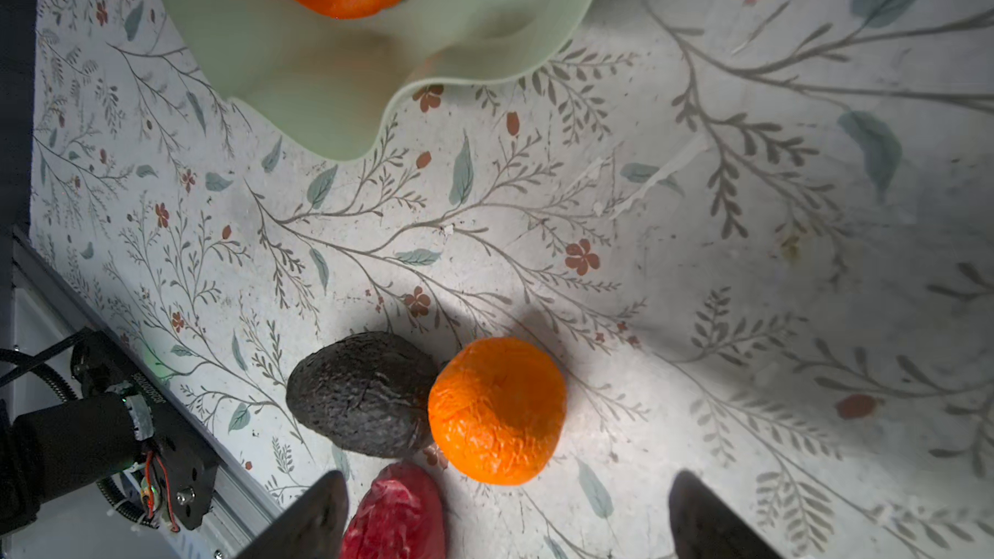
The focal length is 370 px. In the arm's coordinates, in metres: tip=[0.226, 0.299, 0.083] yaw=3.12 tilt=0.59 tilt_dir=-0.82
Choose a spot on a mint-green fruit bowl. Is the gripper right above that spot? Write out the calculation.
Mint-green fruit bowl: at (486, 17)
Spot straight below the gripper: (559, 420)
Offset right in the picture ≈ -0.038 m
Offset up in the picture ≈ 0.151 m
Picture right, in the arm's axes = (cos(yaw), sin(yaw)) = (cos(3.12), sin(3.12)) = (-1.000, 0.022)
Picture up, in the arm's axes = (-sin(yaw), cos(yaw)) = (-0.022, -1.000)
Move = offset right * picture right + offset up * picture up = -0.038 * (-1.000, 0.022) + 0.151 * (-0.022, -1.000) = (0.035, -0.152) m
Goal = tip + move = (0.226, 0.299) + (0.035, -0.152) = (0.261, 0.147) m
Distance to move = sqrt(0.035^2 + (-0.152)^2) = 0.156 m
Lined up (within 0.02 m)? 0.156 >= 0.02, so no
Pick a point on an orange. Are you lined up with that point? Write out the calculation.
Orange: at (497, 395)
Spot straight below the gripper: (559, 420)
Offset right in the picture ≈ -0.019 m
Offset up in the picture ≈ 0.011 m
Picture right, in the arm's axes = (cos(yaw), sin(yaw)) = (cos(3.12), sin(3.12)) = (-1.000, 0.022)
Picture up, in the arm's axes = (-sin(yaw), cos(yaw)) = (-0.022, -1.000)
Move = offset right * picture right + offset up * picture up = -0.019 * (-1.000, 0.022) + 0.011 * (-0.022, -1.000) = (0.019, -0.011) m
Goal = tip + move = (0.226, 0.299) + (0.019, -0.011) = (0.245, 0.288) m
Distance to move = sqrt(0.019^2 + (-0.011)^2) = 0.022 m
Lined up (within 0.02 m)? 0.022 >= 0.02, so no
